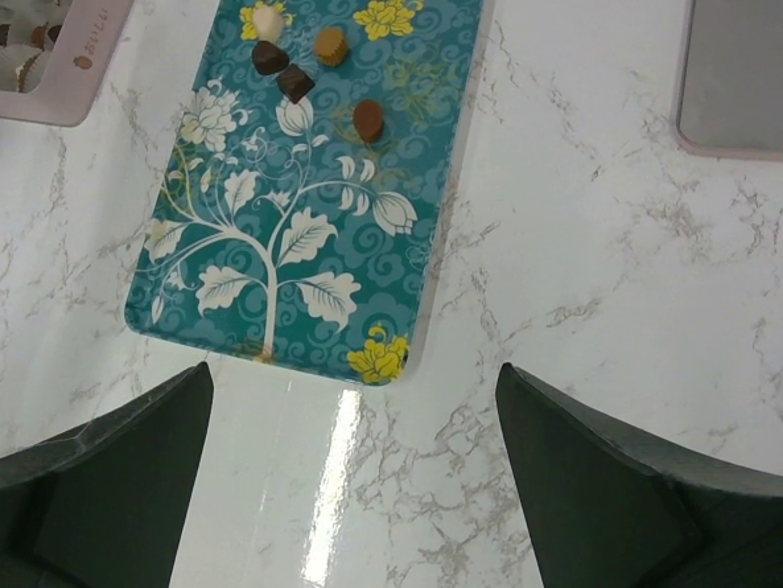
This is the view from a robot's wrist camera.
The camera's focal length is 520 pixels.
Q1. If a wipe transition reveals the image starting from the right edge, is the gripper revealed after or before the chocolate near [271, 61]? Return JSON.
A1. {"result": "before"}

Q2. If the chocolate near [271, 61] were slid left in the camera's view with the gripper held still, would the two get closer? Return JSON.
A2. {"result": "no"}

